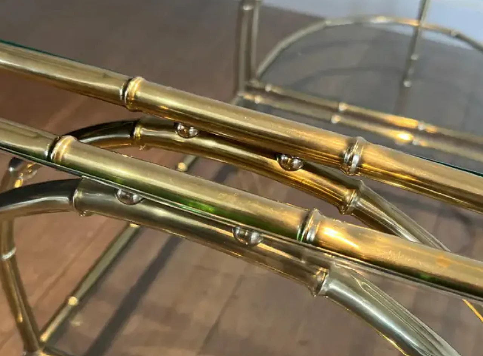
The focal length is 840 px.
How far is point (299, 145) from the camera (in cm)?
46.9
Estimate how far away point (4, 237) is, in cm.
59.4
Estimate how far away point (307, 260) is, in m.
0.482
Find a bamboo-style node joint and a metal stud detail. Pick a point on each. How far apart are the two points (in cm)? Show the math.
Bamboo-style node joint: at (353, 155), depth ≈ 45.9 cm
Metal stud detail: at (246, 236), depth ≈ 45.7 cm
Offset across the image ≈ 7.3 cm
Depth offset = 45.9 − 45.7 = 0.2 cm
Distance = √(offset across the image² + depth offset²) = √(7.3² + 0.2²) = 7.3 cm
